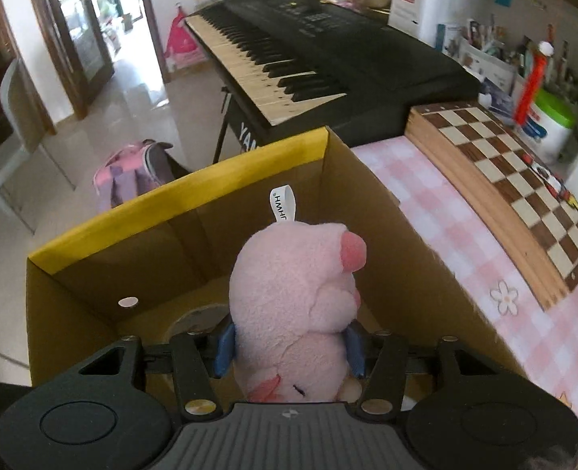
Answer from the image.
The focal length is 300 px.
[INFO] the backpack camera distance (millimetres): 826
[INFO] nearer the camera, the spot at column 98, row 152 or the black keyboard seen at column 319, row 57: black keyboard seen at column 319, row 57
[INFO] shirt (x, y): Shirt not visible
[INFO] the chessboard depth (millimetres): 275
